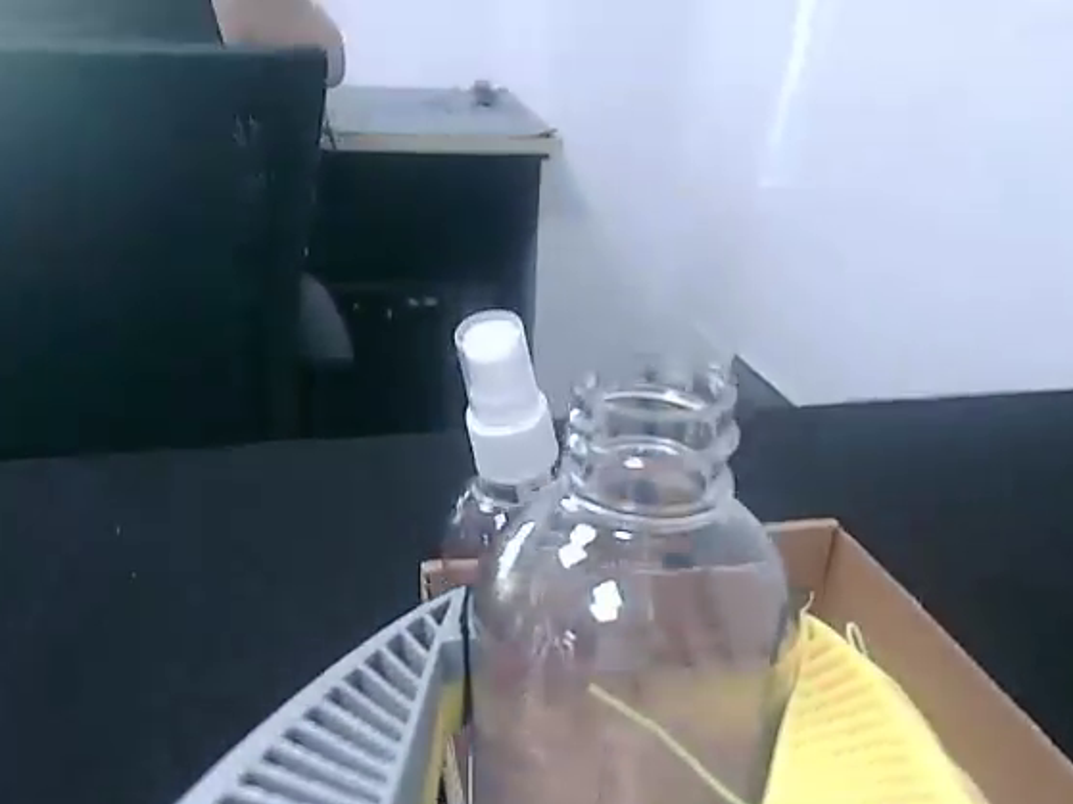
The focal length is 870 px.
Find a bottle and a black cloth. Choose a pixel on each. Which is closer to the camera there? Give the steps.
Bottle: at (632, 622), depth ~ 9.6 cm
Black cloth: at (171, 593), depth ~ 33.8 cm
Comparison: 9.6 < 33.8
Closer: bottle
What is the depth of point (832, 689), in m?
0.103
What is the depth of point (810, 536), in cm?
30.7
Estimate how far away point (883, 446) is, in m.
0.486
